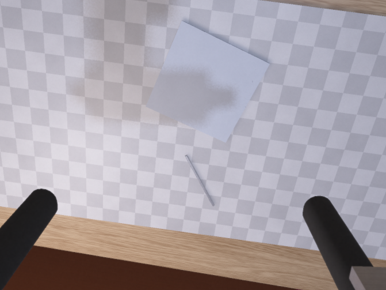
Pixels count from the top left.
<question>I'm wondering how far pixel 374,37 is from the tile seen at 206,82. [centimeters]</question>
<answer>16.8 cm</answer>
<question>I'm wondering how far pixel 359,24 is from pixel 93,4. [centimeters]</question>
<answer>25.8 cm</answer>
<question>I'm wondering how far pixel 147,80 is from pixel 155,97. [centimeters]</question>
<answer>2.0 cm</answer>
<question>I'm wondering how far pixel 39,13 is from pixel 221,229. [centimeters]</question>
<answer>32.3 cm</answer>
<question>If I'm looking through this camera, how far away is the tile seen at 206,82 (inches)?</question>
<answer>14.0 in</answer>
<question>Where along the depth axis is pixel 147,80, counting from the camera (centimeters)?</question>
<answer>36.3 cm</answer>
